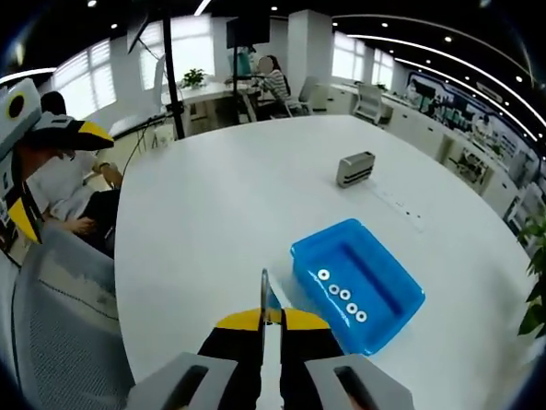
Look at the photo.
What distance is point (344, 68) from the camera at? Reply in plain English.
The camera is separated from point (344, 68) by 432.4 centimetres.
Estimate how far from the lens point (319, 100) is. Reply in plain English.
In camera coordinates, point (319, 100) has a depth of 348.8 centimetres.
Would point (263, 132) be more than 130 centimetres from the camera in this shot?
No.
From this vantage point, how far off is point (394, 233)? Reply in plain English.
The estimated depth of point (394, 233) from the camera is 32.2 centimetres.
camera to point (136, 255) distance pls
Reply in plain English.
Along the camera's viewing axis, point (136, 255) is 26.8 centimetres out.
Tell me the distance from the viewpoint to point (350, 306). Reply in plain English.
Looking through the camera, point (350, 306) is about 22.0 centimetres away.
